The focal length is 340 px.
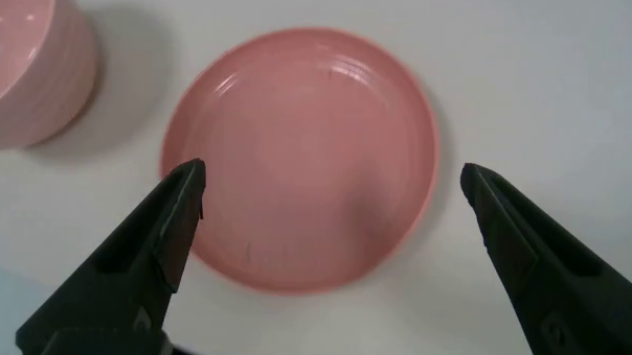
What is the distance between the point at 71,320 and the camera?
2.50 inches

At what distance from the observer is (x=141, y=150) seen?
0.269 m

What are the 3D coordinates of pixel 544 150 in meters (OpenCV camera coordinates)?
(0.152, -0.018, 0.226)

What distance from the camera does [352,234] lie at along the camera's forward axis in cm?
22.2

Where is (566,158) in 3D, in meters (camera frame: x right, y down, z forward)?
(0.164, -0.013, 0.223)

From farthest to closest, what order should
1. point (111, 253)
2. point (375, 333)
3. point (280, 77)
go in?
point (280, 77), point (375, 333), point (111, 253)

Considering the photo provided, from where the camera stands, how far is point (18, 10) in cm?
26.5

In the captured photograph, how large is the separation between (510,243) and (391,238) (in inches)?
4.74

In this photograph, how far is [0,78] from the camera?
11.05 inches

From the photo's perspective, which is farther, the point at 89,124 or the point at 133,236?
the point at 89,124

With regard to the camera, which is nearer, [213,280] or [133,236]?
[133,236]

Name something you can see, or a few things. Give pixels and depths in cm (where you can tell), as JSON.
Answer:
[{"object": "pink plate", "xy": [302, 158], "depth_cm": 24.8}, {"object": "pink bowl", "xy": [20, 61]}]

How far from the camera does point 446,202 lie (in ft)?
0.735

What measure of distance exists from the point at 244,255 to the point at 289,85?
132mm

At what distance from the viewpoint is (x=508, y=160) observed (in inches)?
8.96

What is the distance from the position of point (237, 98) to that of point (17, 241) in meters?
0.206

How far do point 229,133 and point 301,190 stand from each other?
0.073 meters

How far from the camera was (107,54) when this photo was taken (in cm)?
30.8
